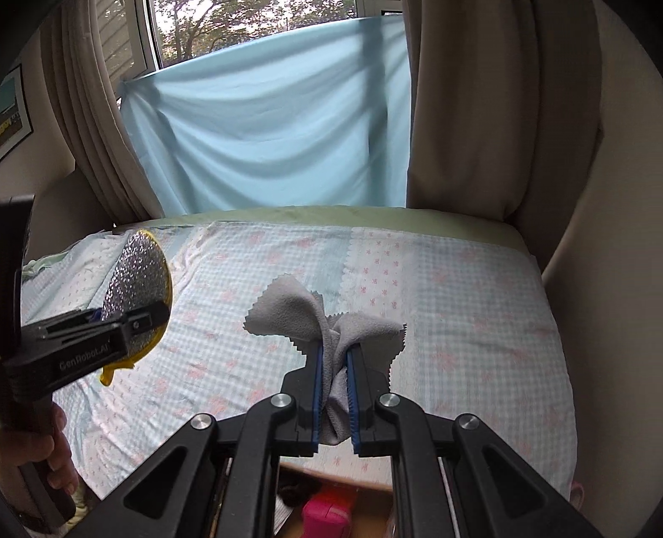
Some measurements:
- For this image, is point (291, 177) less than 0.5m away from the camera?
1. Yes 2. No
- 2
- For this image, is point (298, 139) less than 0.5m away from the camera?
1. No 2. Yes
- 1
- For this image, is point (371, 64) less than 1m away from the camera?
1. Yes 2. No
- 1
